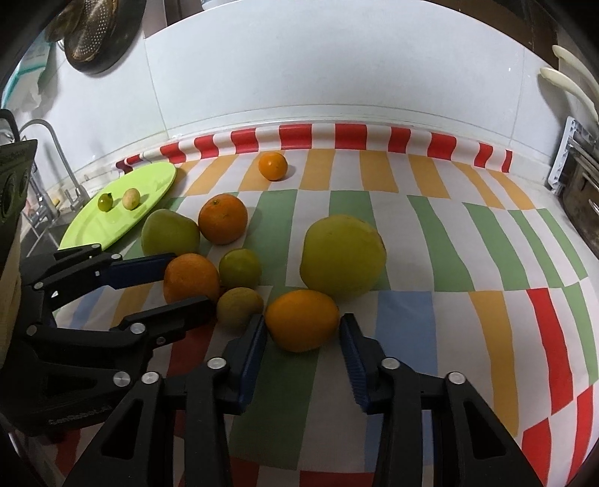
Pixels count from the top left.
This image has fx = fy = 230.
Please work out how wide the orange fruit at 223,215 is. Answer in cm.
4
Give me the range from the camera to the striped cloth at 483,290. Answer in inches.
5
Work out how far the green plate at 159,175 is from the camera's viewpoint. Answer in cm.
28
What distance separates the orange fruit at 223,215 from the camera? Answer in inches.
6
